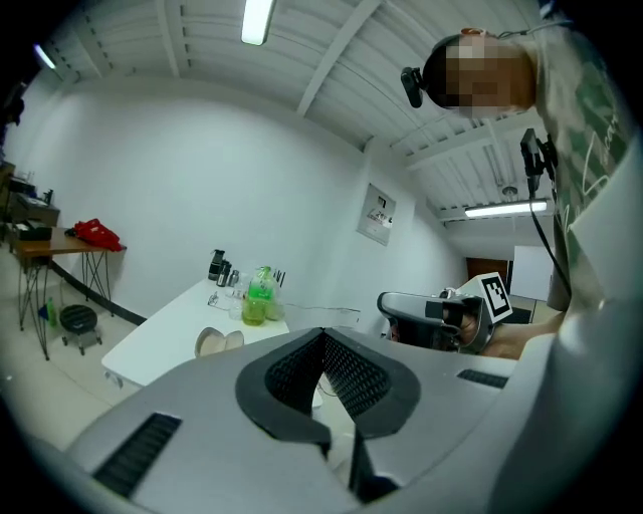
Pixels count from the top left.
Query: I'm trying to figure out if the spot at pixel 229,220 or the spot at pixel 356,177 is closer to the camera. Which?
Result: the spot at pixel 229,220
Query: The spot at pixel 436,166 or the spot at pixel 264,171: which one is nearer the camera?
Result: the spot at pixel 264,171
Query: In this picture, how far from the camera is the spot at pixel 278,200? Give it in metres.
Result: approximately 1.38 meters
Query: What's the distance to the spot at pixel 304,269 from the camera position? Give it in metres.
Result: approximately 1.50 meters
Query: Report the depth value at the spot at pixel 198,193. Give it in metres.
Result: approximately 1.09 meters
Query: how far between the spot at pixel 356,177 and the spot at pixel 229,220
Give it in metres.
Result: approximately 1.47 meters
